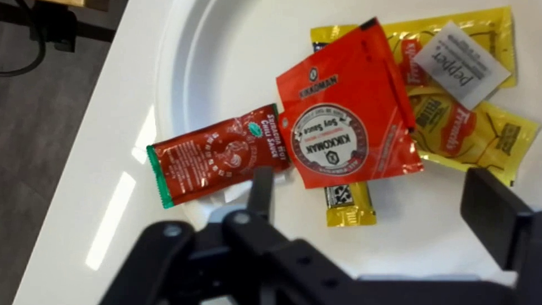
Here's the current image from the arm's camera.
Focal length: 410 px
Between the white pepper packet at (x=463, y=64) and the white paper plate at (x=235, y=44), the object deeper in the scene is the white paper plate.
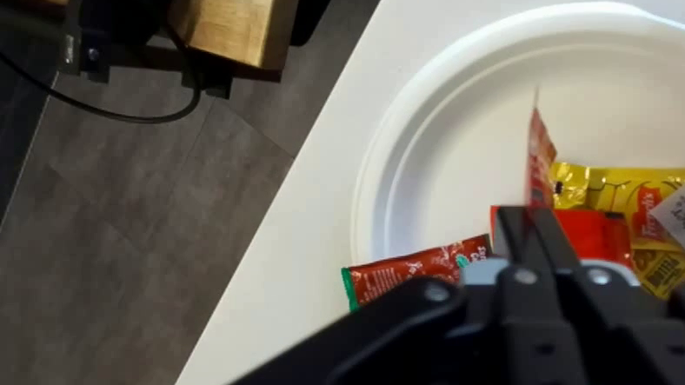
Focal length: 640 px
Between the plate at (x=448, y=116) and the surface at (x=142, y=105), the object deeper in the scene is the surface at (x=142, y=105).
